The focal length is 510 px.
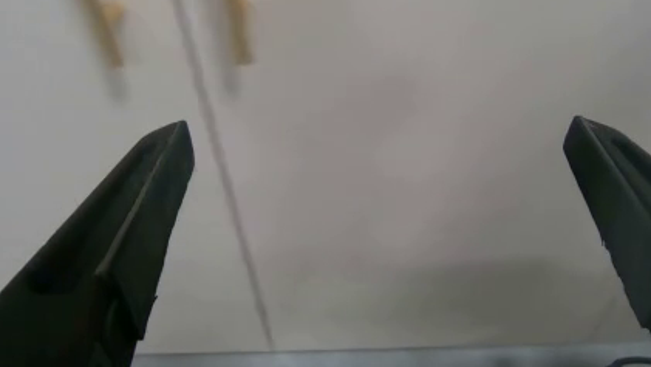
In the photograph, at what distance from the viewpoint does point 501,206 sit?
451 millimetres

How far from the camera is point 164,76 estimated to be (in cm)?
34.6

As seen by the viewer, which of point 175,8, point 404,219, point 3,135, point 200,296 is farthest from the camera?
point 200,296

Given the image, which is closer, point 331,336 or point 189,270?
point 189,270

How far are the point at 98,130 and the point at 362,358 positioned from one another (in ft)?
1.831

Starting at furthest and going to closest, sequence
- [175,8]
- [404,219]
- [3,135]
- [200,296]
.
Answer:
[200,296]
[404,219]
[3,135]
[175,8]

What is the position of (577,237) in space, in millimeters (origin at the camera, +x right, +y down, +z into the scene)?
(251, 54, 489)

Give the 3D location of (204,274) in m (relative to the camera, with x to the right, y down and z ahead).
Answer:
(-0.123, 0.094, 0.528)

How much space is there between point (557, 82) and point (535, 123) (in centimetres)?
3.8

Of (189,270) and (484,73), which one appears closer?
(484,73)

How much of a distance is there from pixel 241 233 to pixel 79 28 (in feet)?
0.749

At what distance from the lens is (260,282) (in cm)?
54.0

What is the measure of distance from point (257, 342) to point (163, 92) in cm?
39.4

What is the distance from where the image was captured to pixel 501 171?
417mm

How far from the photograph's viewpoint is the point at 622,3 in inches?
12.01

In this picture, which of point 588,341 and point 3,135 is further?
point 588,341

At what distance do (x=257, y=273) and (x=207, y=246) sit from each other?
64 millimetres

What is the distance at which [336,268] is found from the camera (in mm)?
523

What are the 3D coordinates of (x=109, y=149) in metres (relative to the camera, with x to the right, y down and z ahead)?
(-0.167, -0.027, 0.395)

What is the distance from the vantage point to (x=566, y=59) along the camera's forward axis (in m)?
0.336

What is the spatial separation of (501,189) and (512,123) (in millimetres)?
78

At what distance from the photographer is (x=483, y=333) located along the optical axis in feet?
2.087

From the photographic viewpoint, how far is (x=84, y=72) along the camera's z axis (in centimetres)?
34.2
